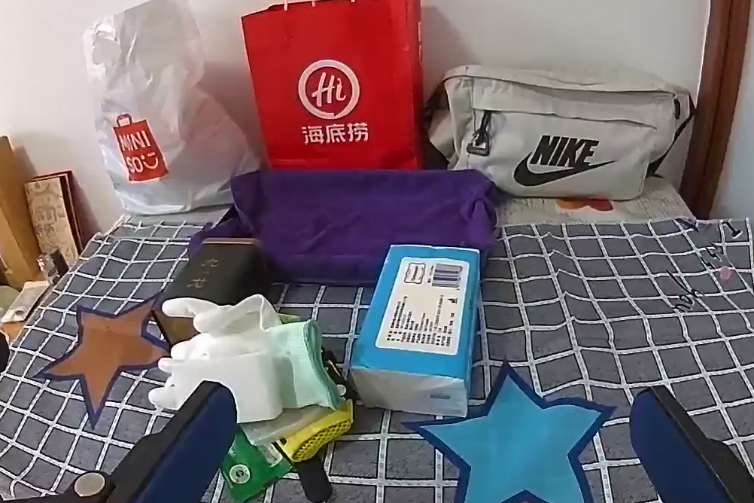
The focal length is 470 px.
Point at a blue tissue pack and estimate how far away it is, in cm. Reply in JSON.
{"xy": [414, 347], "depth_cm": 35.6}
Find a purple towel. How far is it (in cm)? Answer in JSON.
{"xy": [321, 225], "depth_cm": 59.4}
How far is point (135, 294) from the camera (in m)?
0.494
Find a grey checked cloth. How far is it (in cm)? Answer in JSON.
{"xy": [602, 313], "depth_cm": 45.0}
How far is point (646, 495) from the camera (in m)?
0.289
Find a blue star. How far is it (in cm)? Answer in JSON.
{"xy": [514, 452], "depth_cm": 33.2}
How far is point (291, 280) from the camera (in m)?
0.502
